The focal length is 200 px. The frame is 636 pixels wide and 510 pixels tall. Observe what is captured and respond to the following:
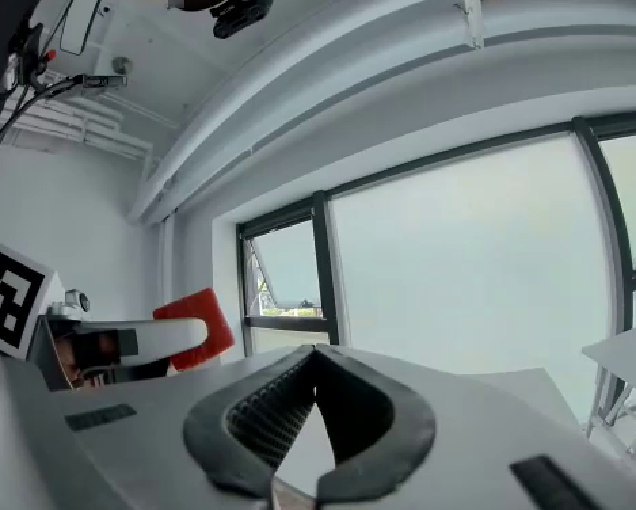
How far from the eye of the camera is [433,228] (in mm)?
1028

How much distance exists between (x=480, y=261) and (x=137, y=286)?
9.408ft

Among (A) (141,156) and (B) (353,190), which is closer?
(B) (353,190)

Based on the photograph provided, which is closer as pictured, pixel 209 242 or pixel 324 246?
pixel 324 246

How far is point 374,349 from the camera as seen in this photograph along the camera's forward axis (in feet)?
3.862

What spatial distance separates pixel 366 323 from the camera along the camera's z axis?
47.80 inches

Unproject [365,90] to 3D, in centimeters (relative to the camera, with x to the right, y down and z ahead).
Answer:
(22.7, -76.6, 77.9)

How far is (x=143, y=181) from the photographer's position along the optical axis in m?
1.624

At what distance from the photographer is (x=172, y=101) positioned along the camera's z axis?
1604mm

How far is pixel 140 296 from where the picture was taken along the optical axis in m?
1.739

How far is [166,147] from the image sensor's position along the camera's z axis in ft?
6.244

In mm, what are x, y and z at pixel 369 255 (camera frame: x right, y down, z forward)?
(311, 6, 1220)

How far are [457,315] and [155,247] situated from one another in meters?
2.771

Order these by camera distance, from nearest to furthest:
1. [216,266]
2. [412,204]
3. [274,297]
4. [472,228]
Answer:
[472,228] → [412,204] → [216,266] → [274,297]

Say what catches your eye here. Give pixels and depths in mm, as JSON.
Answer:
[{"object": "meat", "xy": [216, 332], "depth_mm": 169}]

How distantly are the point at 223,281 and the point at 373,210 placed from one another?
1.286 meters

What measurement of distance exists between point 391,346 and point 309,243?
0.880 metres

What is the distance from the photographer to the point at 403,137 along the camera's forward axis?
80.4cm
